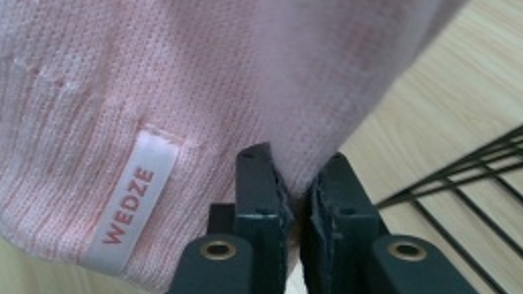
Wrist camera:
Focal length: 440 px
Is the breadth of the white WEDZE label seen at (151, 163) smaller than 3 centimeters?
yes
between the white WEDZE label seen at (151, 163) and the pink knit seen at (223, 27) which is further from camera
It's the white WEDZE label.
